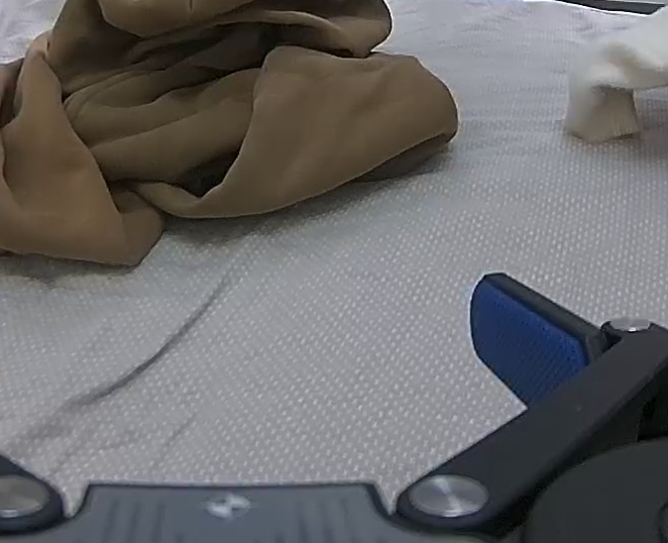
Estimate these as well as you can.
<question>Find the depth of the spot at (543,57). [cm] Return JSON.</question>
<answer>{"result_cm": 78}</answer>
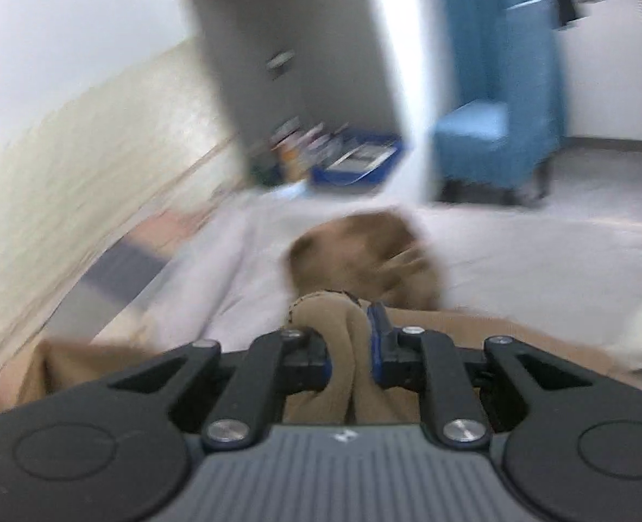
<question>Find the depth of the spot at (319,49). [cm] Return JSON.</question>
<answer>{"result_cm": 143}</answer>
